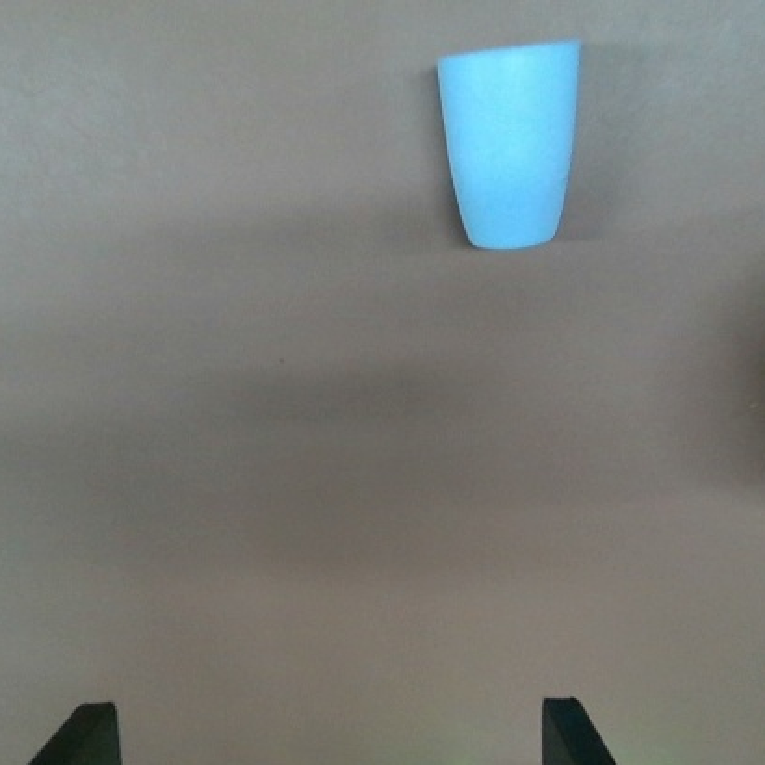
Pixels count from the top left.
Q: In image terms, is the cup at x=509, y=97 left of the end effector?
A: no
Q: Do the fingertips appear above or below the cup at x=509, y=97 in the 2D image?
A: below
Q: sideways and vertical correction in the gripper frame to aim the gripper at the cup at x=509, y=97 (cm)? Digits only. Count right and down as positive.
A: (8.1, -21.7)
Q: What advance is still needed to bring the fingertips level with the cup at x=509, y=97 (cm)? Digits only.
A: 23.3
